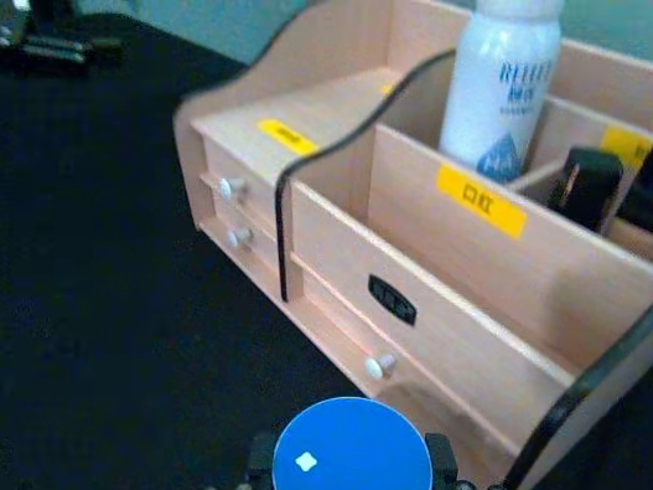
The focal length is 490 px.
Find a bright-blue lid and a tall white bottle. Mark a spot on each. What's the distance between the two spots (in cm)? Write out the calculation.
Bright-blue lid: at (352, 469), depth ≈ 14.3 cm
Tall white bottle: at (503, 87), depth ≈ 21.0 cm
Difference across the image ≈ 15.8 cm
Depth difference = 21.0 − 14.3 = 6.7 cm
Straight-line distance = √(difference across the image² + depth difference²) = √(15.8² + 6.7²) = 17.2 cm
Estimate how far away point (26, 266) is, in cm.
33.5
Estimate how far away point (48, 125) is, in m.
0.486
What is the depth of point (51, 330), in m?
0.294
